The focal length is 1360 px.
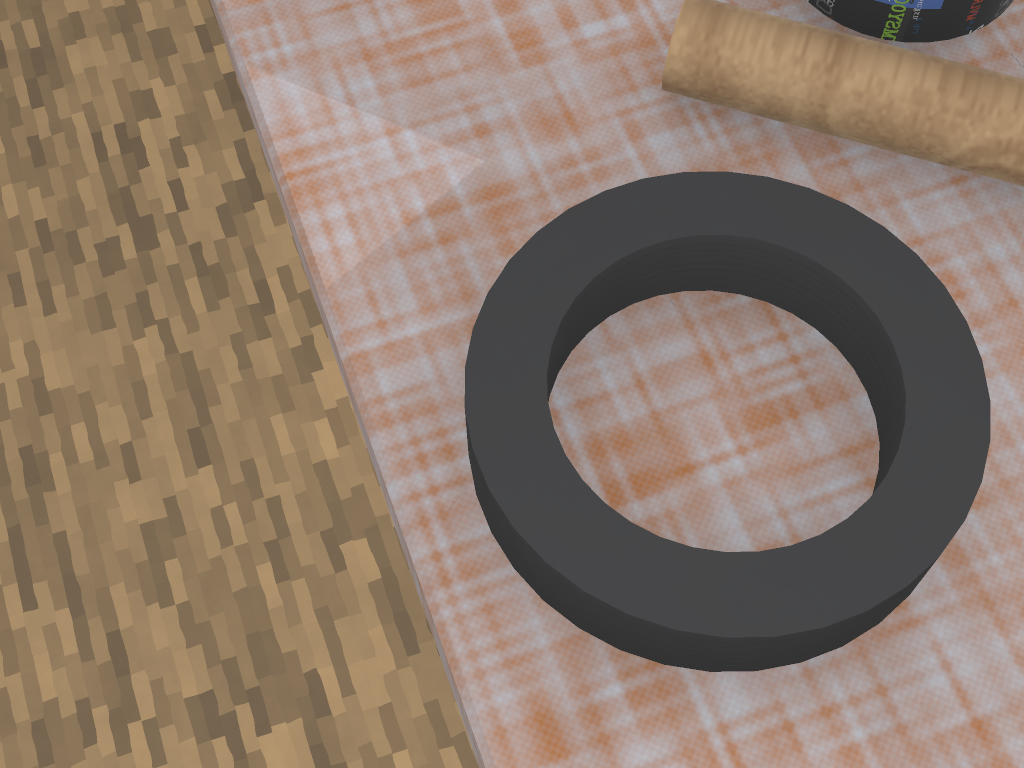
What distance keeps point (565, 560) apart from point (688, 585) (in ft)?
0.081

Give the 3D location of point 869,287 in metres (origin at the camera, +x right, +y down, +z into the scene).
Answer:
(0.079, -0.021, 0.300)

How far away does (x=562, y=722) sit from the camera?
280mm

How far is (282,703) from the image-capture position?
976 millimetres

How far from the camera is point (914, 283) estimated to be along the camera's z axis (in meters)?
0.301

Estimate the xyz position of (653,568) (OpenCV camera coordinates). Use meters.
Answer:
(0.028, 0.037, 0.270)

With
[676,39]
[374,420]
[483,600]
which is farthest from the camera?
[676,39]

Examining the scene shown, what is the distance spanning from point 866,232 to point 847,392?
0.122ft

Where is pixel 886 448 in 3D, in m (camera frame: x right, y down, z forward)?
(0.083, 0.014, 0.301)

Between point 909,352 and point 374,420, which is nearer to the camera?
point 909,352

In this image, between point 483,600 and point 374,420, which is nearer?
point 483,600

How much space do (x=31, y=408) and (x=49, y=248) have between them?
15.2 cm

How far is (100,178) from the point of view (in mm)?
1191

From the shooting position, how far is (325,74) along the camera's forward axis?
0.360m

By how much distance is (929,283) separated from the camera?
0.301m

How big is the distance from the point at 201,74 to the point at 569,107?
3.157ft

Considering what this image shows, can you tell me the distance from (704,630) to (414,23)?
7.46 inches

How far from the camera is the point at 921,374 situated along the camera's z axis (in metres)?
0.290

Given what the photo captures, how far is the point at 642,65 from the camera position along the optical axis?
0.361 meters

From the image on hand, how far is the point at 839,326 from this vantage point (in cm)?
31.4

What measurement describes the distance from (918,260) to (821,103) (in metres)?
0.052

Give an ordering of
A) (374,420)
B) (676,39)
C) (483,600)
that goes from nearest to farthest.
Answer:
(483,600), (374,420), (676,39)
